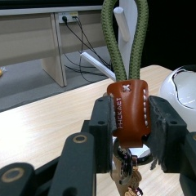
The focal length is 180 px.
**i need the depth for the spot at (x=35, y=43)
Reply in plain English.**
I'd estimate 147.7 cm.

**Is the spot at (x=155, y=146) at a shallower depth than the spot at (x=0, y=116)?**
yes

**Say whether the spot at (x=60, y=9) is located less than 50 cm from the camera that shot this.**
no

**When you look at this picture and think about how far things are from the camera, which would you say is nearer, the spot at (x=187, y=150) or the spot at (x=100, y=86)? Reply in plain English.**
Going with the spot at (x=187, y=150).

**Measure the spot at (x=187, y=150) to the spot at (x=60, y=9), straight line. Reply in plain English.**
~145.7 cm

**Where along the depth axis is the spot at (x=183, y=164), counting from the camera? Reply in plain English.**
It's 7.1 cm away.

